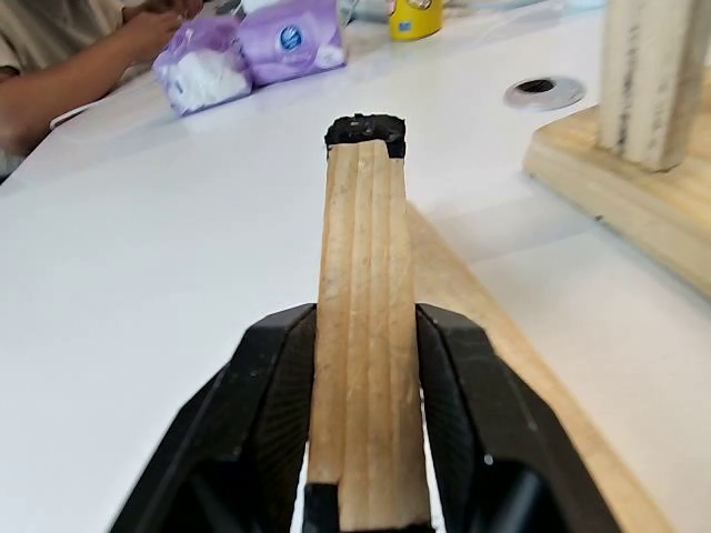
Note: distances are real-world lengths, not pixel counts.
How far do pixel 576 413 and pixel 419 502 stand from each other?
6.7 cm

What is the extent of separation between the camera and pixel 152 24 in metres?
0.57

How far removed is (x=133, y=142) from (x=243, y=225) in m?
0.27

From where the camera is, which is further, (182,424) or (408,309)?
(408,309)

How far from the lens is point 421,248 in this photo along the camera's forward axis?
0.548ft

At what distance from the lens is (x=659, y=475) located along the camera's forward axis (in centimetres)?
10.7

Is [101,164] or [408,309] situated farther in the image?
[101,164]

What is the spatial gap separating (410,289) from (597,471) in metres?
0.07

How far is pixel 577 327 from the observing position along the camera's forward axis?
0.14 metres

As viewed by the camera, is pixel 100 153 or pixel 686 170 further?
pixel 100 153

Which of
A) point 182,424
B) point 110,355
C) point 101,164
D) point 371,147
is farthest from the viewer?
point 101,164

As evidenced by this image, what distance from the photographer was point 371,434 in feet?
0.26

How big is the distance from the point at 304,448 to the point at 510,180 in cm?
20.4

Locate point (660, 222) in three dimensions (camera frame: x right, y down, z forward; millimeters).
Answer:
(133, -30, 151)

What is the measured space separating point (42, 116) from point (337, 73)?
448mm

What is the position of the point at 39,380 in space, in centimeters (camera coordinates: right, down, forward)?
(-18.3, 5.1, 18.9)

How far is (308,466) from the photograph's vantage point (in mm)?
75

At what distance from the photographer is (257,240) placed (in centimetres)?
23.2

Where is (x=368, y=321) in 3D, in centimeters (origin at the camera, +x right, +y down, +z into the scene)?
(0.2, 0.9, 9.3)

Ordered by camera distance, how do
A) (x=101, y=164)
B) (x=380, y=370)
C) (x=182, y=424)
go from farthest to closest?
(x=101, y=164) → (x=380, y=370) → (x=182, y=424)

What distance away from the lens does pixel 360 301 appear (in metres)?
0.10

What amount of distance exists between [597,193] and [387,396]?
168 mm

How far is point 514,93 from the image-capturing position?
0.938 feet
